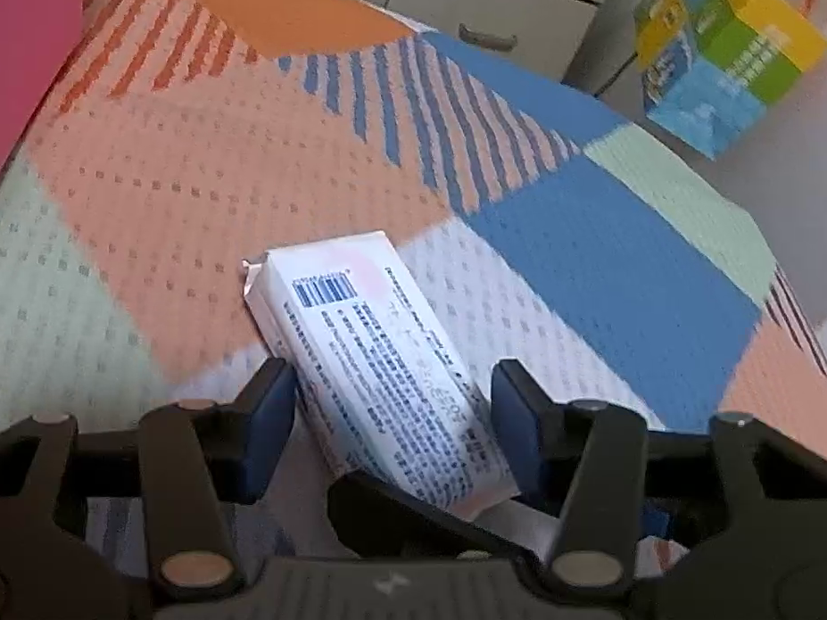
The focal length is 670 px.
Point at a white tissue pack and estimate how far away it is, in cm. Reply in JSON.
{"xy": [392, 405], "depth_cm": 15.0}
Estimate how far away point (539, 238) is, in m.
0.259
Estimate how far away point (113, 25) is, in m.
0.275
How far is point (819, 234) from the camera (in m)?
0.561
